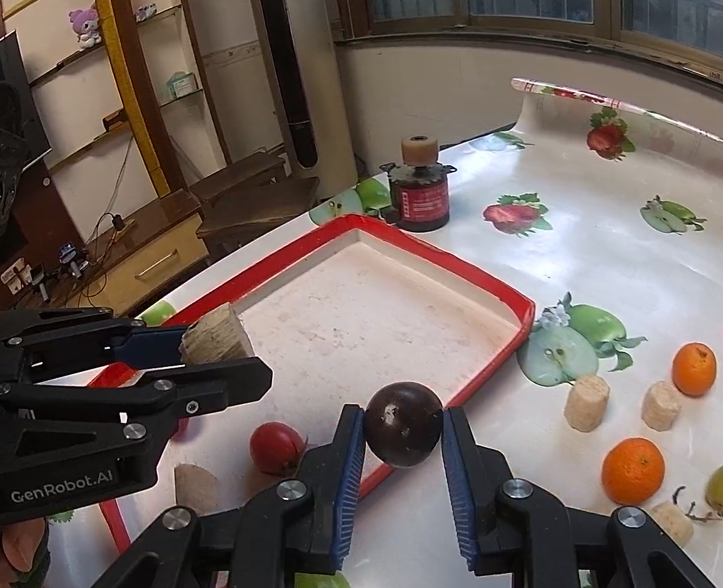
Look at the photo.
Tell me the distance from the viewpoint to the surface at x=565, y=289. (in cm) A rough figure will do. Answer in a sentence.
The z-distance from the camera to the surface at x=565, y=289 is 28 cm.
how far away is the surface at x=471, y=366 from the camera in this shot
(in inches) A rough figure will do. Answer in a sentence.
Looking through the camera, the surface at x=471, y=366 is about 10 in away.
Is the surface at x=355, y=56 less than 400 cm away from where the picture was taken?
Yes.
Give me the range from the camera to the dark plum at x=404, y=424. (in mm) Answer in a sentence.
The dark plum at x=404, y=424 appears at a camera distance of 107 mm.
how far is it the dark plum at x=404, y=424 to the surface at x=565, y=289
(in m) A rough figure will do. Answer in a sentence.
The direct distance between the dark plum at x=404, y=424 and the surface at x=565, y=289 works out to 0.23 m.
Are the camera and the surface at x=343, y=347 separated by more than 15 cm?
Yes.
